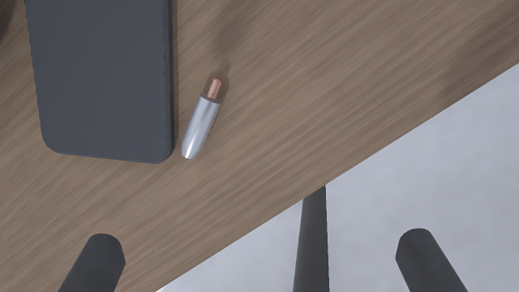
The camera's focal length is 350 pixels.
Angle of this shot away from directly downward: 18 deg
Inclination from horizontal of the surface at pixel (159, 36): 1 deg
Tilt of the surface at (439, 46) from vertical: 90 deg
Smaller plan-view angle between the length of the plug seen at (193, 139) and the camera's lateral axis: 66 deg
